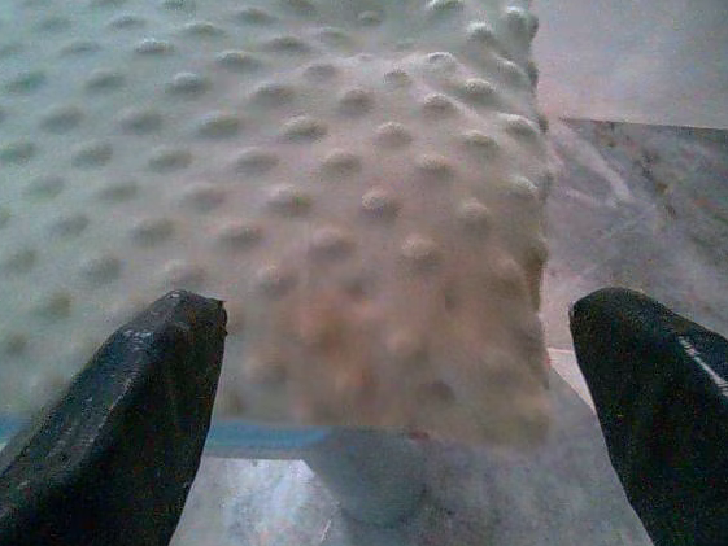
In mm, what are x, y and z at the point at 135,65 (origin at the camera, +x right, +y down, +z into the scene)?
(-69, -62, 158)

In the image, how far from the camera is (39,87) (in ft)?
0.514

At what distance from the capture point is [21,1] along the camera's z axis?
0.177 metres

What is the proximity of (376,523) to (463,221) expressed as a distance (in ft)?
1.361

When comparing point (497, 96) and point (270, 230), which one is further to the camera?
point (497, 96)

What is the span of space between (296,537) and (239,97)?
452mm

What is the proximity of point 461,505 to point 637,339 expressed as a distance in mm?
455

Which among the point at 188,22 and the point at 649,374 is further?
the point at 188,22

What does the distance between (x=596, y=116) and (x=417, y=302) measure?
0.652 m

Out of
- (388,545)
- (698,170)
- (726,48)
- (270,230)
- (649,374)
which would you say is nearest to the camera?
(649,374)

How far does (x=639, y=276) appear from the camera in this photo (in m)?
0.563

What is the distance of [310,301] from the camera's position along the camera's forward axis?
0.413 feet

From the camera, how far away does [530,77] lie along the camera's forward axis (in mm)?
168

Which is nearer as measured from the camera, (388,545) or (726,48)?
(388,545)

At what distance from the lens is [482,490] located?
48.8 centimetres

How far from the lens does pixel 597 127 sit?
0.665 meters

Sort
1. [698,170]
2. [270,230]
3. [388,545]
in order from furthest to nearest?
1. [698,170]
2. [388,545]
3. [270,230]

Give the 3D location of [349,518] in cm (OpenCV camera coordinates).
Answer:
(-1.3, 22.7, 48.8)

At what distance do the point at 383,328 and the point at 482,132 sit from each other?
0.063 metres

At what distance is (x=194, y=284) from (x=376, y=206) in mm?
49

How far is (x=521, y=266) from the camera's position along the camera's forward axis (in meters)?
0.135

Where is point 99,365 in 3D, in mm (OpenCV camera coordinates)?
(-35, 12, 70)

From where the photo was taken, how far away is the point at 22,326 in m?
0.125
